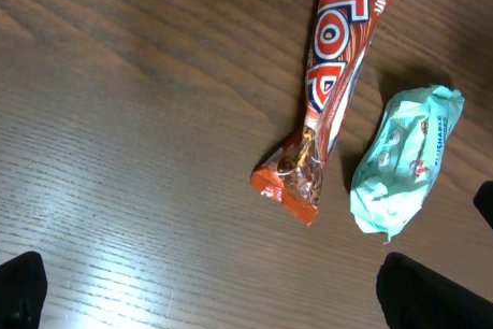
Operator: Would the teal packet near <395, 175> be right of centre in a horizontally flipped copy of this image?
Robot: No
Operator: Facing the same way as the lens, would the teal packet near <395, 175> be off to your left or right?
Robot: Right
